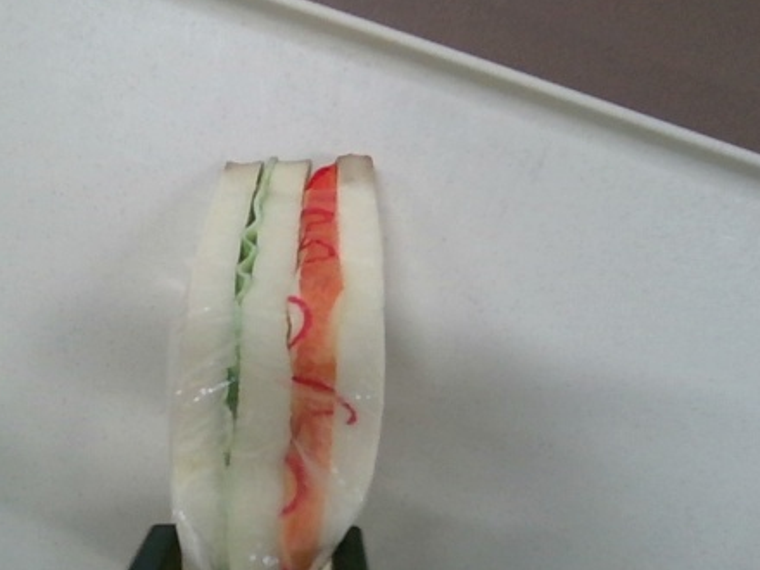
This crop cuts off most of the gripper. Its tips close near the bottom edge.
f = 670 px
1. Is the gap between the fingertips and the wrapped sandwich at pixel (278, 474) smaller than 2 inches? (Y/N)
Y
